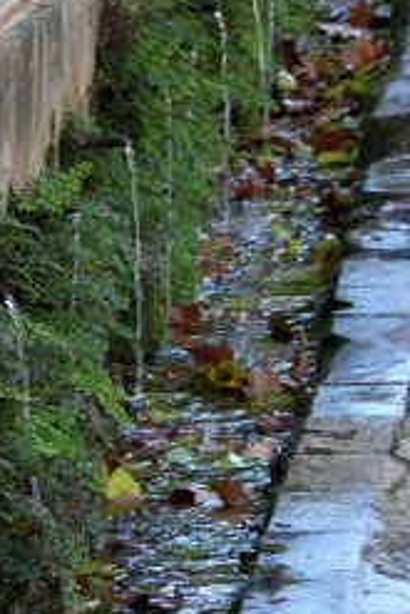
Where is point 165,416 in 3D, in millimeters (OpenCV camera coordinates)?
(-91, 250, 6056)

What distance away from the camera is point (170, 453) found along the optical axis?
5799 millimetres

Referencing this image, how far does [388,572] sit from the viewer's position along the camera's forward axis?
461 cm

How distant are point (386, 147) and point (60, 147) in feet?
7.54

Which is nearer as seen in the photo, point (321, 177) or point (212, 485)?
point (212, 485)

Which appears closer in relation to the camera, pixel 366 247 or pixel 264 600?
pixel 264 600

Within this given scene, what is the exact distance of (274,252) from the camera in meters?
7.53

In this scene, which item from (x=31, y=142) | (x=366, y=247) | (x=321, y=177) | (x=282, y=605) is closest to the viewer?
(x=282, y=605)

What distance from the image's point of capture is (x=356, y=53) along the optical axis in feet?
33.0

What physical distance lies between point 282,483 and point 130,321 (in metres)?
1.25

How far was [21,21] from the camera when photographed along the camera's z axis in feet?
18.2

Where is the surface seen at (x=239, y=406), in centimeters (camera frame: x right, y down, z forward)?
(8, 23, 614)

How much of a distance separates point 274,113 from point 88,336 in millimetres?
4127

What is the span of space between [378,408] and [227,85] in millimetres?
2547

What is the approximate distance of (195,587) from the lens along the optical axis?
502 centimetres

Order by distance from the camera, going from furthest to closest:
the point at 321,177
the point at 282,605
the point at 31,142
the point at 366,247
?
the point at 321,177
the point at 366,247
the point at 31,142
the point at 282,605

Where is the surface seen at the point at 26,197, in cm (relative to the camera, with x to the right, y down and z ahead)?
(-36, -22, 528)

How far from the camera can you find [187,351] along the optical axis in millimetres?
6533

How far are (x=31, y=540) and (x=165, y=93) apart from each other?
7.64 feet

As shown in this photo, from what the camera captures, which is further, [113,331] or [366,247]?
[366,247]

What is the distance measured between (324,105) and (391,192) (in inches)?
76.8

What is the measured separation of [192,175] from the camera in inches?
268

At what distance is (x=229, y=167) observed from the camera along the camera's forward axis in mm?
8339
